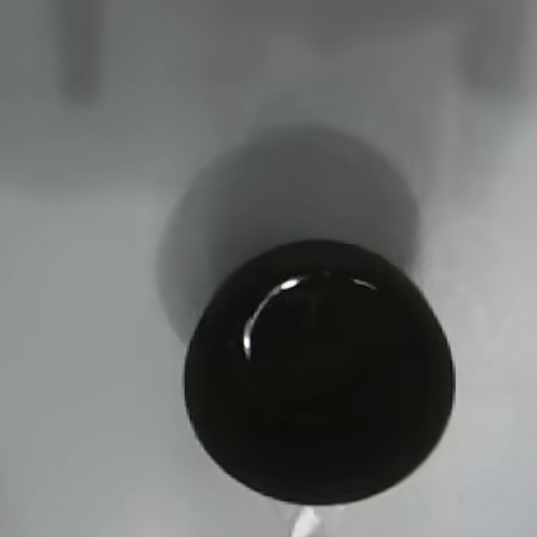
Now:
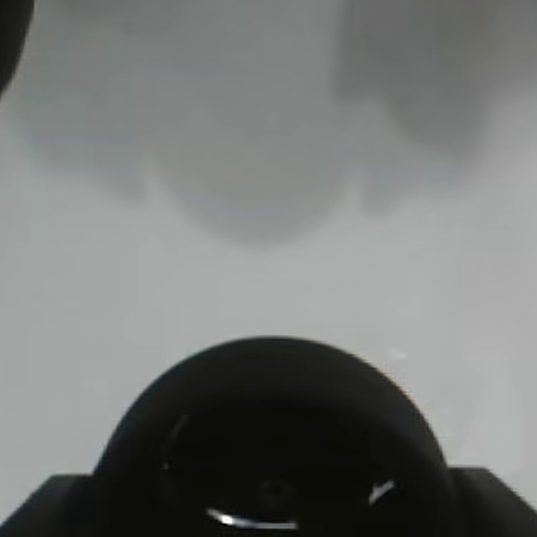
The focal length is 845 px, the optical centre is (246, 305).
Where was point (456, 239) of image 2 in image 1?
out of view
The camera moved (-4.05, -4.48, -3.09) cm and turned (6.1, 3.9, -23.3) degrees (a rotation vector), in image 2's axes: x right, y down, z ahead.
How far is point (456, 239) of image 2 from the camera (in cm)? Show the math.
Same point in image 1: out of view, so can't triangulate
Depth by eye ~ 20.6 cm
